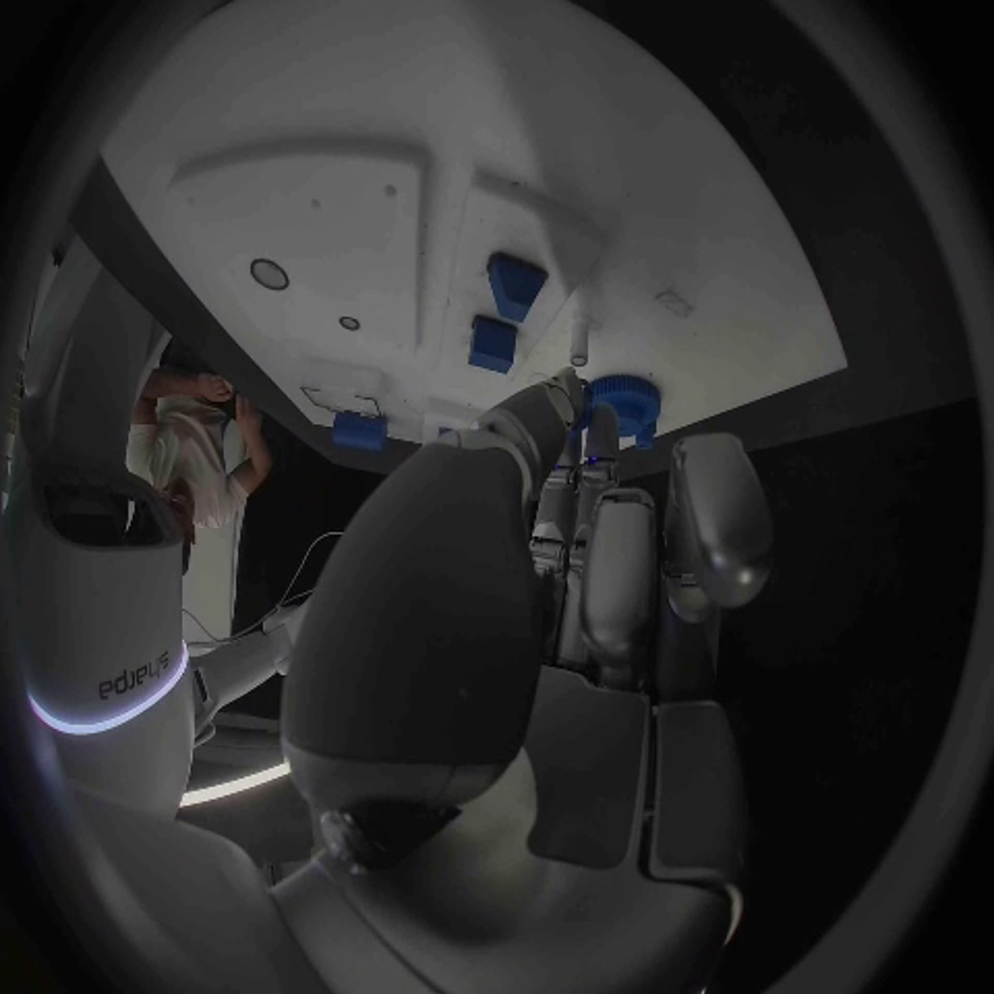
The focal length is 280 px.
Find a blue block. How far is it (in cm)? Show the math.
Location: (516, 284)
Edges: (497, 310), (521, 261)
Span in pixels = √((521 − 497)² + (310 − 261)²) = 55 px
Actual span ≈ 2.0 cm
Distance from the camera = focal length × actual span / span in pixels = 280 × 2.0 / 55 = 10.2 cm
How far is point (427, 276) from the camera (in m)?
0.12
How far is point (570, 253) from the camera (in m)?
0.09
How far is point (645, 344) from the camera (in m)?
0.14
